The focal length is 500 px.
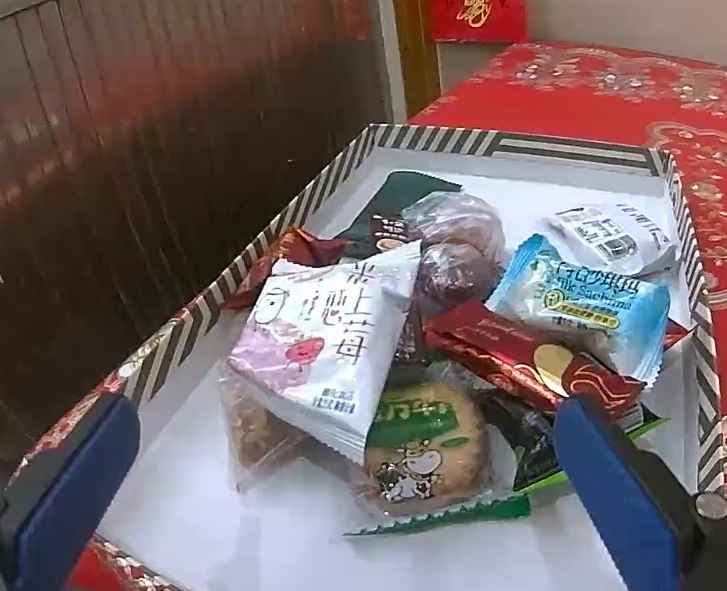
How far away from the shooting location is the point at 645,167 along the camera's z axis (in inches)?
11.48

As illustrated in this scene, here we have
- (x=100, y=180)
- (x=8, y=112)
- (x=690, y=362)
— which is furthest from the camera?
(x=100, y=180)

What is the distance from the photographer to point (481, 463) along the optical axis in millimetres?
163

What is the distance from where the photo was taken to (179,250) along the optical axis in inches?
20.88

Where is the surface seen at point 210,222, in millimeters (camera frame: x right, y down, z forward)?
(-178, -84, 560)

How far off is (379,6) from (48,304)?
0.647 m

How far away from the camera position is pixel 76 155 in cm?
38.9

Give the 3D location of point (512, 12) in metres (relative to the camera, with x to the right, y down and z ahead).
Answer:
(0.239, -0.437, 0.668)

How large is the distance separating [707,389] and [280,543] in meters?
0.168

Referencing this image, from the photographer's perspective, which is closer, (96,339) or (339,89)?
(96,339)

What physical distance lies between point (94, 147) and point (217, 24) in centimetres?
20.2

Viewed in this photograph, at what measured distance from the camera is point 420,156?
358 millimetres

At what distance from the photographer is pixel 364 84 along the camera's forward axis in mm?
753

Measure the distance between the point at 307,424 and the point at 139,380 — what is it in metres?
0.089

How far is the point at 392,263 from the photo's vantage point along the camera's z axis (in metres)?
0.177

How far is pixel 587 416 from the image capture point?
0.317ft

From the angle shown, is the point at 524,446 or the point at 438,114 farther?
the point at 438,114

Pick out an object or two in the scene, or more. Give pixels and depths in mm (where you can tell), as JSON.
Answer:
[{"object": "dark red bar", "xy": [532, 359], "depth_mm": 166}, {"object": "pink strawberry", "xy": [315, 346], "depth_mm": 157}, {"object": "green wrapper", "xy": [426, 445], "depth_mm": 165}, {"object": "light blue packet", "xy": [585, 306], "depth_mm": 176}, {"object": "striped box", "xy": [589, 157], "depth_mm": 306}, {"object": "dark green packet", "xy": [406, 200]}]
